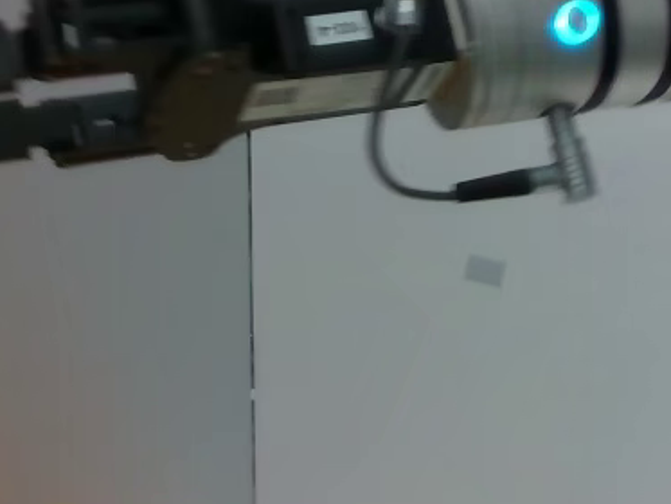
### Give the range difference of pixel <441, 218> relative to pixel <101, 308>. A rough figure will do. Reply in plain English.
The front-to-back separation from pixel <101, 308> back to pixel <441, 218> is 0.16m.

### Is pixel <187, 427> nearer to the camera than pixel <62, 92>, or the other way round? Reply in plain English.
From the camera's viewpoint, the closer of pixel <62, 92> and pixel <187, 427> is pixel <62, 92>.

### Guess how far pixel <333, 179> is from the lens. A rough figure will do. Reply in plain English.
Seen from the camera, pixel <333, 179> lies at a depth of 0.91m.

### Give the depth of pixel <427, 143> relative to the camera. A rough figure will do. Reply in plain English.
As far as I can tell, pixel <427, 143> is 0.89m from the camera.

### What is the distance between the camera and pixel <326, 409>? A rough figure will do. Reply in plain English.
In this image, the depth of pixel <326, 409> is roughly 0.91m.

